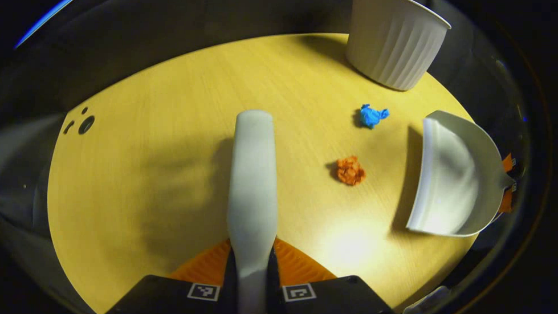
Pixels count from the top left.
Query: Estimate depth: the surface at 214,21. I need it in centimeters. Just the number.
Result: 25.7
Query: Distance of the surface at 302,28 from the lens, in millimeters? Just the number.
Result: 361
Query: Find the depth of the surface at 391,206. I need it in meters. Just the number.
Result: 0.213
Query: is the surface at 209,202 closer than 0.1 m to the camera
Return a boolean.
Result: False
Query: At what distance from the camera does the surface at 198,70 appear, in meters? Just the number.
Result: 0.308
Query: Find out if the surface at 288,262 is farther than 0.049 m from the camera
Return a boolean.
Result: True
